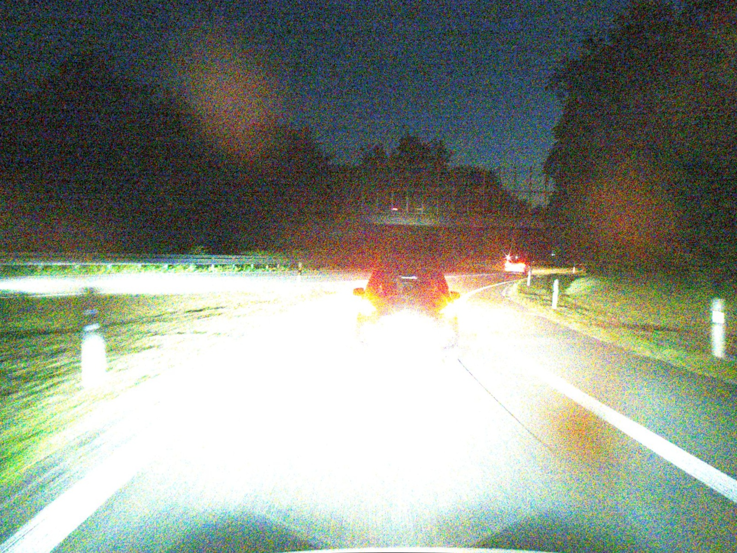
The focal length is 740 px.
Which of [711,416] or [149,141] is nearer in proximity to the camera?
[711,416]

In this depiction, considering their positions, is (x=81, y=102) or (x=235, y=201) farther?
(x=235, y=201)

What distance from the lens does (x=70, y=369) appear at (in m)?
9.60

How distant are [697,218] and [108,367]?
20.4 metres

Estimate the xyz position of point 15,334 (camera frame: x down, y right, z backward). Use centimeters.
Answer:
(110, -698, -1493)

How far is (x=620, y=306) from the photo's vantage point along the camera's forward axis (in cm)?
2961

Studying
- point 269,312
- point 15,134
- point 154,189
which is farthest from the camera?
point 154,189

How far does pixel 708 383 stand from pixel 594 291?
2833 centimetres

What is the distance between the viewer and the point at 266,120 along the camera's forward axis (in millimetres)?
78568

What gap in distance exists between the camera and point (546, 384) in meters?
10.2

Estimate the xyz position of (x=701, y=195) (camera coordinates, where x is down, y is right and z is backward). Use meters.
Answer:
(-2.27, 9.85, -21.72)

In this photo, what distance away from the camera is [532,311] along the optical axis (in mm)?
26554

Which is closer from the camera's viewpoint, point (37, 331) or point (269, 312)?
point (37, 331)

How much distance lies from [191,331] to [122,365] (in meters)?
4.91

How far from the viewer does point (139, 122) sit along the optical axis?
62.6 m

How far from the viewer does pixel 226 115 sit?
234ft

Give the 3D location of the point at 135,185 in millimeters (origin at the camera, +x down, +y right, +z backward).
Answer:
(-7189, -19172, -61818)

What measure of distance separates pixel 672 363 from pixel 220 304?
13.2m

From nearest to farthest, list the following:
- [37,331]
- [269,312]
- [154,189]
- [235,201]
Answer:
[37,331]
[269,312]
[154,189]
[235,201]

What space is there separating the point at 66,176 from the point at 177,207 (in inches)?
446

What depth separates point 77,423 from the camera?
6369 mm

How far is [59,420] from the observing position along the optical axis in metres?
6.51

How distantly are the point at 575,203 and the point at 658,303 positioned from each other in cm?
1262
